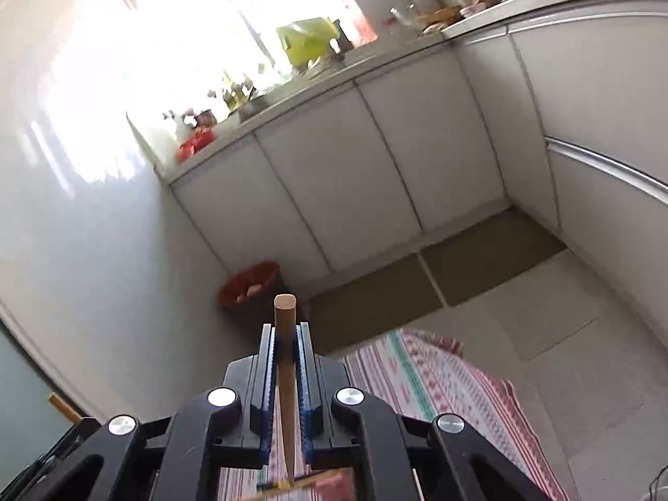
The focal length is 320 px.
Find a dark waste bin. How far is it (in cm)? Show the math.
Location: (246, 298)
Edge pixels: (234, 321), (283, 282)
Apparent size = √((283 - 234)² + (321 - 282)²) = 63 px
Physical size ≈ 23.2 cm
Distance = focal length × physical size / apparent size = 320 × 23.2 / 63 = 117.8 cm
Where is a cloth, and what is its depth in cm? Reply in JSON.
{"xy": [418, 371], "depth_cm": 52.0}
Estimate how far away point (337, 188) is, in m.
1.166
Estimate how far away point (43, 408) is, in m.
0.379
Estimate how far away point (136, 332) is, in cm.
78.4
